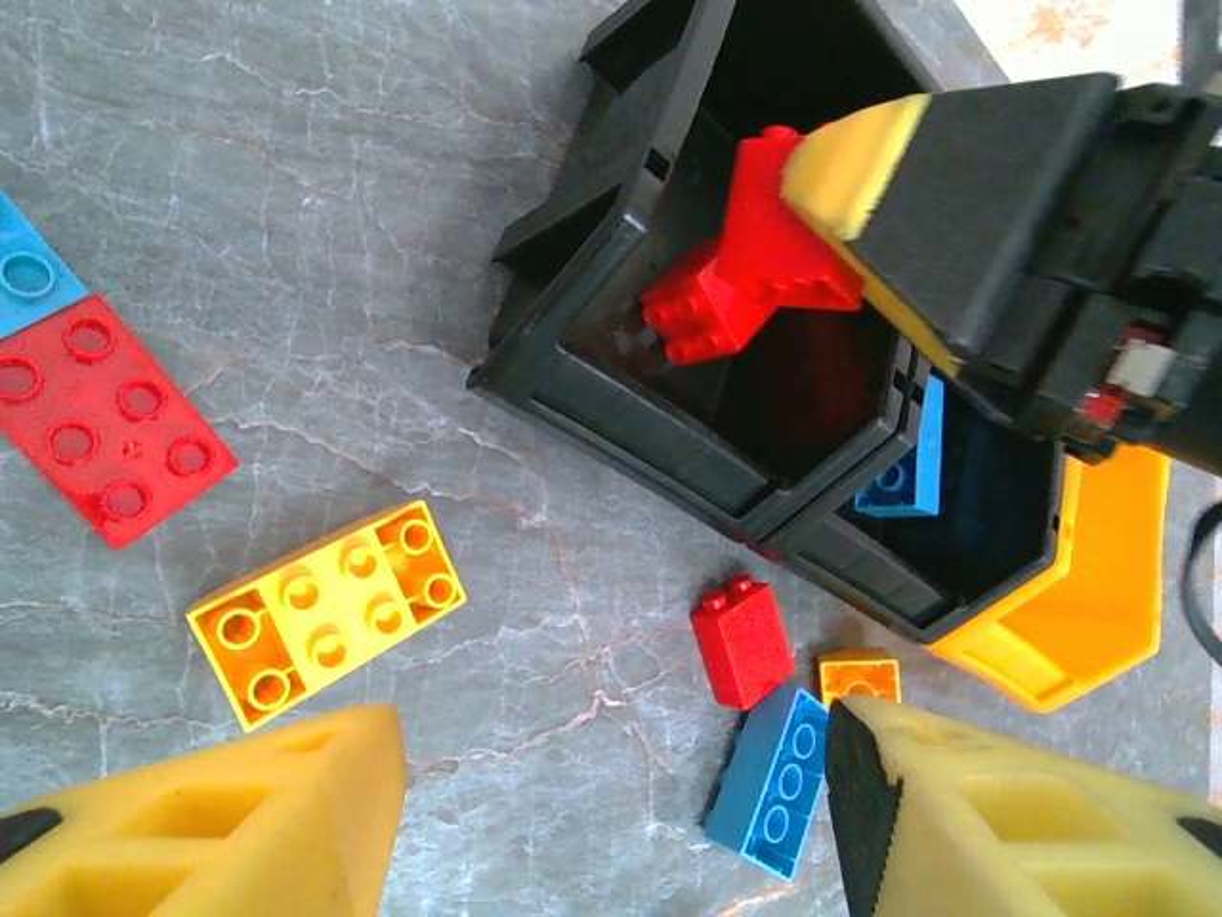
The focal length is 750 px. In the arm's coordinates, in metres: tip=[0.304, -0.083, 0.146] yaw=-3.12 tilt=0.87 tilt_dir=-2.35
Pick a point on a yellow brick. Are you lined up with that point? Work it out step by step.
Yellow brick: pixel (329, 612)
Spot straight below the gripper: (312, 647)
Gap right in the image ~ 0.004 m
Gap up in the image ~ 0.008 m
Image right, in the arm's axes = (cos(yaw), sin(yaw)) = (cos(-3.12), sin(-3.12)) = (-1.000, -0.022)
Image up, in the arm's axes = (-sin(yaw), cos(yaw)) = (0.022, -1.000)
Move = gap right * image right + gap up * image up = 0.004 * (-1.000, -0.022) + 0.008 * (0.022, -1.000) = (-0.004, -0.008) m
Target = tip + move = (0.304, -0.083) + (-0.004, -0.008) = (0.300, -0.091) m
Distance to move = sqrt((-0.004)**2 + (-0.008)**2) = 0.009 m
Lined up (within 0.02 m)? 0.009 < 0.02, so yes
